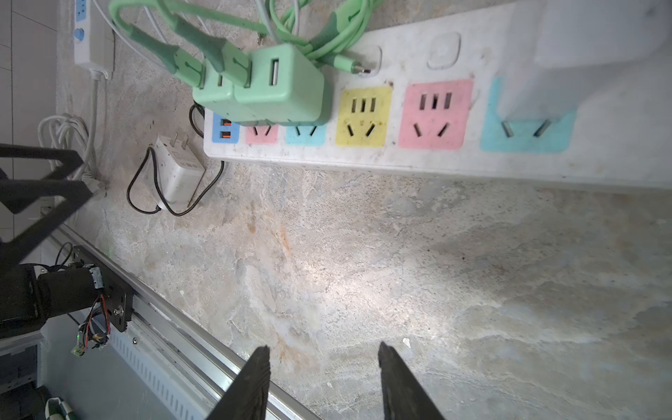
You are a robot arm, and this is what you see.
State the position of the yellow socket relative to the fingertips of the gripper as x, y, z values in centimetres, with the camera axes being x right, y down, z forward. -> (2.6, -11.5, 5.6)
